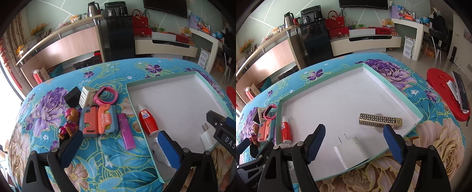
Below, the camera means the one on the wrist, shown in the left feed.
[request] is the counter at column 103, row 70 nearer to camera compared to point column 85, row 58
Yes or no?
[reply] yes
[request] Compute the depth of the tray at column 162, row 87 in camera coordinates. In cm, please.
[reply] 24.0 cm
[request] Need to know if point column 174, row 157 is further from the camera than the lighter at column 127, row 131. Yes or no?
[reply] no
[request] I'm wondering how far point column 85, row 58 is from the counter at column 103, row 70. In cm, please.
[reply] 137.9 cm
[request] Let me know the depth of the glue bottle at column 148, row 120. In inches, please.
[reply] 6.5 in
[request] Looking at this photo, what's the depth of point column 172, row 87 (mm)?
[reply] 235 mm
